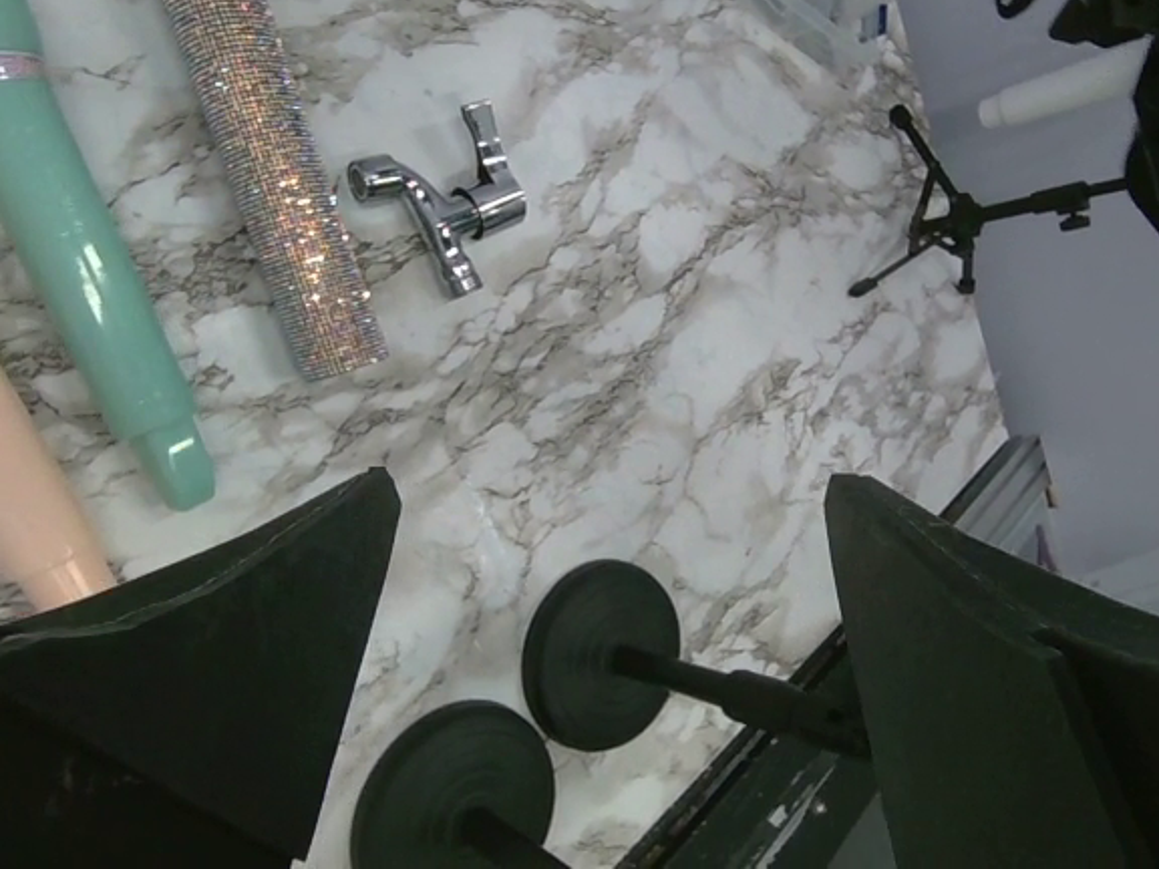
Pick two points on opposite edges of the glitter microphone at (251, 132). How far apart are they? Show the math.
Physical span ≈ 3.7 cm
Edge pixels: (217, 145), (302, 114)
Span in the image = √((302 - 217)² + (145 - 114)²) = 90 px
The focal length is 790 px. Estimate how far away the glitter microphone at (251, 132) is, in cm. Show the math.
Distance from the camera = focal length · physical span / span in the image = 790 · 3.7 / 90 = 32.5 cm
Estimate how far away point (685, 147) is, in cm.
54.3
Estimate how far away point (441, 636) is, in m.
0.407
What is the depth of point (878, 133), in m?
0.708
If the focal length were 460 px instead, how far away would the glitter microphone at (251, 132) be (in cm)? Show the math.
Distance from the camera = focal length · physical span / span in the image = 460 · 3.7 / 90 = 18.9 cm
